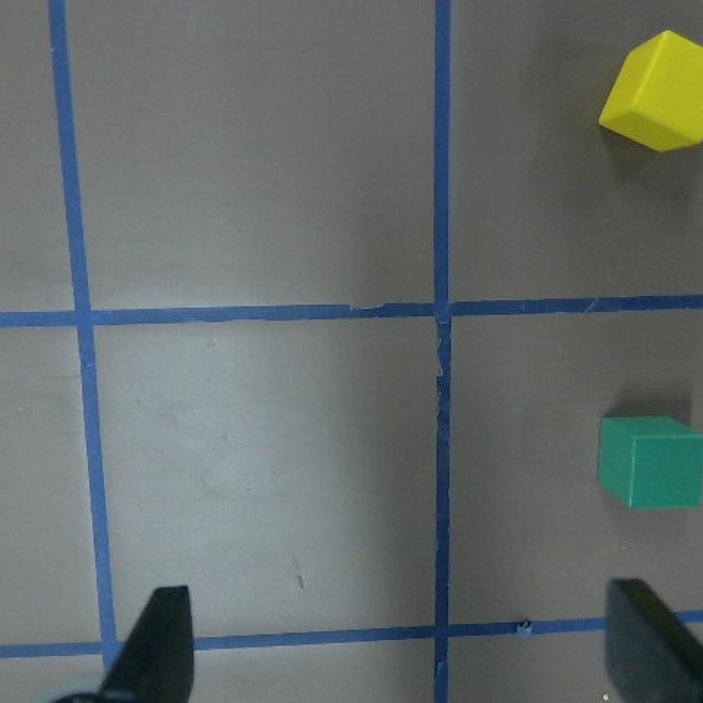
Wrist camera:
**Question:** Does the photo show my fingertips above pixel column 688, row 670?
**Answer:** yes

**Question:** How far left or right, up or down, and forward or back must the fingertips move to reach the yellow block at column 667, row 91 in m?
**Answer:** right: 0.180 / up: 0.186 / forward: 0.259

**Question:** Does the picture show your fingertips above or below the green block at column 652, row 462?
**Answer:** below

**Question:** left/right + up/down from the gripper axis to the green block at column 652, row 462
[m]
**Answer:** right: 0.189 / down: 0.042

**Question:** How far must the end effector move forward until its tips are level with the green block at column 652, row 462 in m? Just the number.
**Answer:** 0.274

